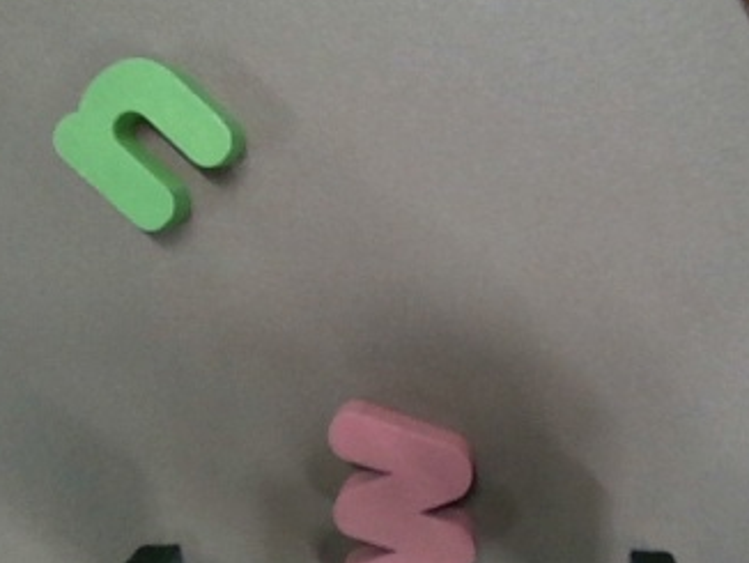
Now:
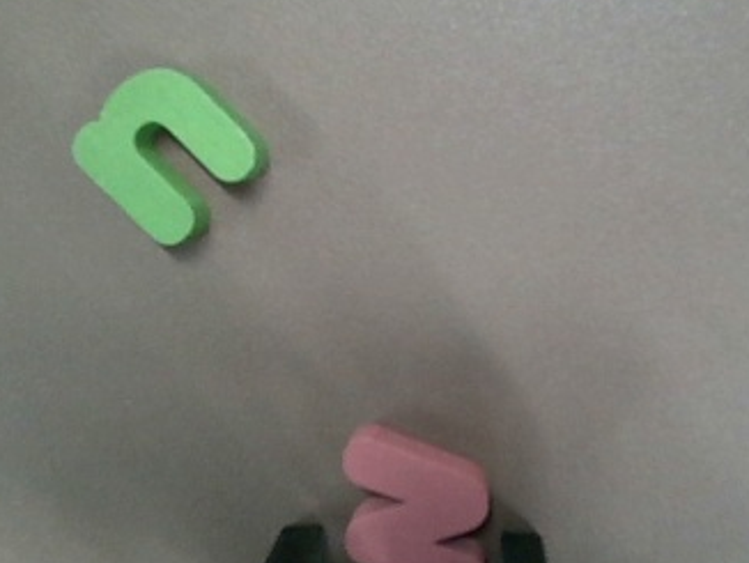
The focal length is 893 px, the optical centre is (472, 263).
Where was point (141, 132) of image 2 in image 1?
[119, 121]
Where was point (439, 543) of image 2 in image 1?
[426, 513]
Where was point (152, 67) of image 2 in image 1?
[128, 58]
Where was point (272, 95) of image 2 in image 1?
[247, 81]
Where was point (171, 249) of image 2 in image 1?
[154, 235]
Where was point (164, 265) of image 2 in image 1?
[148, 251]
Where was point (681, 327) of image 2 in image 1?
[655, 294]
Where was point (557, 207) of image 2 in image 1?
[529, 181]
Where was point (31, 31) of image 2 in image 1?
[9, 26]
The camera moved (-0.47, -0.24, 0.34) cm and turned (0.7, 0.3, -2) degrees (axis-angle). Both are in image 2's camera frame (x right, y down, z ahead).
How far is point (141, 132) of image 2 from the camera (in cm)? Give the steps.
Same point in image 1: (119, 121)
Lens distortion: small
Without the rotation = (119, 121) rotated by (-0.7, -0.3, 2) degrees = (119, 120)
Disparity in x = 119 - 141 = -22 px
Pixels from centre = 119 - 472 = -353 px
Depth = (focal length · move right - pixels from centre · move ahead) / disparity = (893 · (-0.47) - (-353) · 0.34) / (-22) = (-419.71 - (-120.02)) / (-22) = -299.69 / (-22) = 13.6 cm
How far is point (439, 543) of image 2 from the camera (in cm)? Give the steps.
Same point in image 1: (426, 513)
Lens distortion: small
Without the rotation = (426, 513) rotated by (-0.7, -0.3, 2) degrees = (412, 523)
Disparity in x = 412 - 439 = -27 px
Pixels from centre = 412 - 472 = -60 px
Depth = (focal length · move right - pixels from centre · move ahead) / disparity = (893 · (-0.47) - (-60) · 0.34) / (-27) = (-419.71 - (-20.4)) / (-27) = -399.31 / (-27) = 14.8 cm
